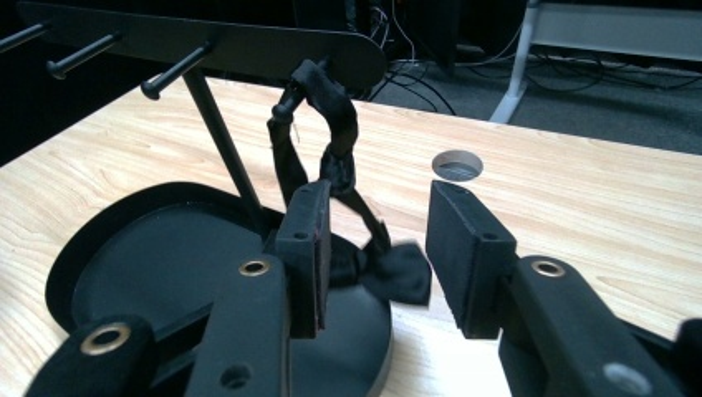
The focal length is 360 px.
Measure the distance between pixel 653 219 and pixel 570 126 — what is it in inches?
48.61

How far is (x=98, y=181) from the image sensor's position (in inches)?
16.72

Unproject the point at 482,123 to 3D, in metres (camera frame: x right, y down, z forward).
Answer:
(0.149, -0.084, 0.404)

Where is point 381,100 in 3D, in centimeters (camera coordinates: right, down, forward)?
(14.2, -44.8, 164.1)

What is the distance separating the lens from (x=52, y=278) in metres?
0.290

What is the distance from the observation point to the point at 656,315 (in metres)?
0.233

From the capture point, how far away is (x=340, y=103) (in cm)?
14.4

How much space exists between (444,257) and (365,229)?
0.228 m

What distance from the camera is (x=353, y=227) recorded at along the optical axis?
12.67 inches

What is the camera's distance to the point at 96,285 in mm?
310

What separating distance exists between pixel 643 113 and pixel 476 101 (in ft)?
1.980

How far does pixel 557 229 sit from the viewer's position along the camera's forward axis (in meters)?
0.291

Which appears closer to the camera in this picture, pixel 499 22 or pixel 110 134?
pixel 110 134

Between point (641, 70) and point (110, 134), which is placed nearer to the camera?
point (110, 134)

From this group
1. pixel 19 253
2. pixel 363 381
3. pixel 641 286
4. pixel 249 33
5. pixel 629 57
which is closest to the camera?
pixel 249 33

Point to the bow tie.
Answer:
(396, 272)

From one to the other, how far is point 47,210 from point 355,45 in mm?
430

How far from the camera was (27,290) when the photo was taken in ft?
1.053
